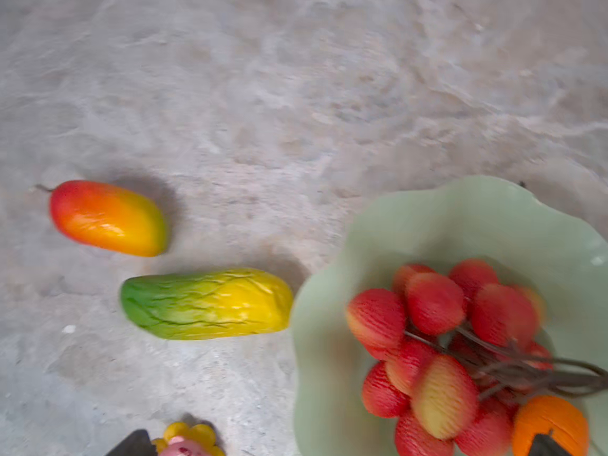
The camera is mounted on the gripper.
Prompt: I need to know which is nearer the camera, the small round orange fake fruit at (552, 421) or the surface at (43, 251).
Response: The small round orange fake fruit at (552, 421) is the nearer one.

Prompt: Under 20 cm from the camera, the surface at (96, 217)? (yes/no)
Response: no

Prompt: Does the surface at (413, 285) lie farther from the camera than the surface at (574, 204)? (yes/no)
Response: no

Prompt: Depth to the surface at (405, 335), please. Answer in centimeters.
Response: Roughly 21 cm from the viewpoint.

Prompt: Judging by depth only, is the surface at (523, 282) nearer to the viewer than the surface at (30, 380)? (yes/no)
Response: yes

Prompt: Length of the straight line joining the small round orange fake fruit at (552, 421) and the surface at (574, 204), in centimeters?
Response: 16 cm

